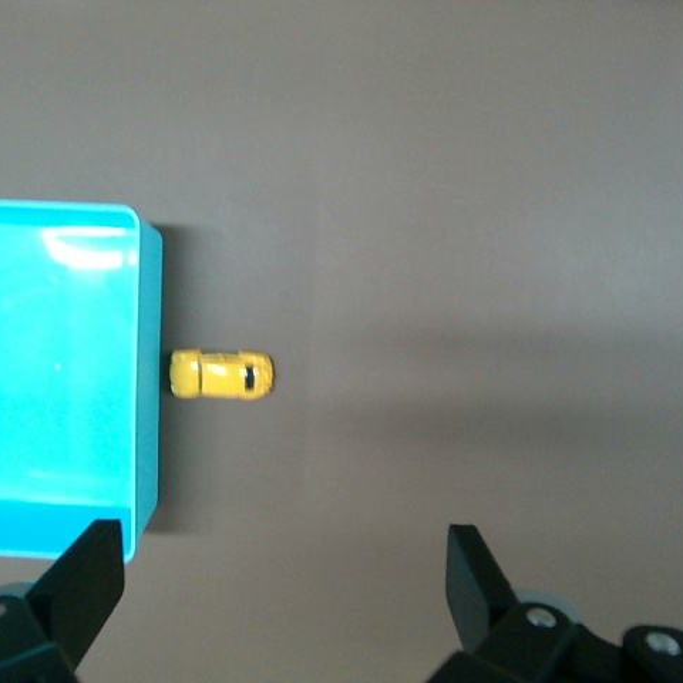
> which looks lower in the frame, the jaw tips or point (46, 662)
Point (46, 662) is lower in the frame.
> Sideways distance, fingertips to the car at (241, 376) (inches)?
From here, 2.7 in to the left.
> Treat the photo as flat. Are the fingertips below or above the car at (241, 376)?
In the photo, the fingertips are below the car at (241, 376).
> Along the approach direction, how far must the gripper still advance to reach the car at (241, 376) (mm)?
The car at (241, 376) is 389 mm ahead.
